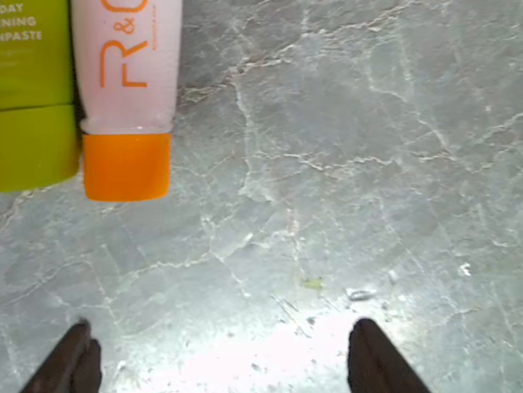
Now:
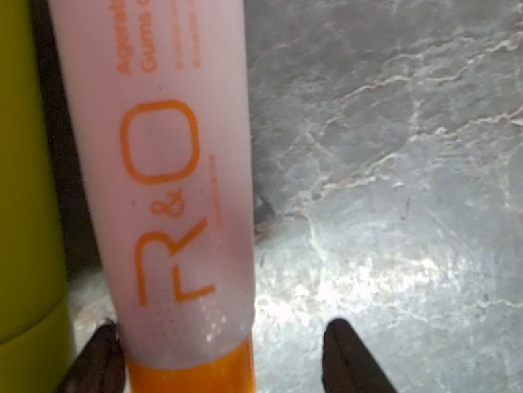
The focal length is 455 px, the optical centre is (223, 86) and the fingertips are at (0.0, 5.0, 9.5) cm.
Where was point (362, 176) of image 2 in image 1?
[271, 59]
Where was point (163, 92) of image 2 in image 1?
out of view
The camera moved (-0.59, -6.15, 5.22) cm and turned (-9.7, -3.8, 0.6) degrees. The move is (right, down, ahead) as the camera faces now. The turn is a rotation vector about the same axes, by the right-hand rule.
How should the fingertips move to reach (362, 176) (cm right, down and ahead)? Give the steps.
Same point in image 1: (271, 59)
Lens distortion: small
With the camera's turn undone = (271, 59) rotated by (9.7, 3.8, -0.6) degrees = (303, -21)
Disparity in y = -21 - 176 = -197 px
Pixels from centre = -21 - 86 = -107 px
Depth = (focal length × move down - pixels from centre × move ahead) / disparity = (455 × (-6.15) - (-107) × 5.22) / (-197) = (-2798.25 - (-558.54)) / (-197) = -2239.71 / (-197) = 11.4 cm
Right of the camera ≈ 3.5 cm
Down from the camera ≈ 2.1 cm
Offset = (right, down, depth) - fingertips = (3.5, 2.1, 11.4) - (0.0, 5.0, 9.5) = (3.5, -2.9, 1.9) cm
Would closing now pinch that exact spot? no
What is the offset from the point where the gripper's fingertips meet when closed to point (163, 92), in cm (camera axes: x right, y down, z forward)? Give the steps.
Same point in image 1: out of view, so can't triangulate
Depth ≈ 8.0 cm
Right of the camera = (x - centre x) × depth / focal length = (163 - 223) × 8.0 / 455 = -1.1 cm
Down from the camera = (y - centre y) × depth / focal length = (92 - 86) × 8.0 / 455 = 0.1 cm
Offset = (right, down, depth) - fingertips = (-1.1, 0.1, 8.0) - (0.0, 5.0, 9.5) = (-1.1, -4.9, -1.5) cm
Would closing now pinch that exact spot? no
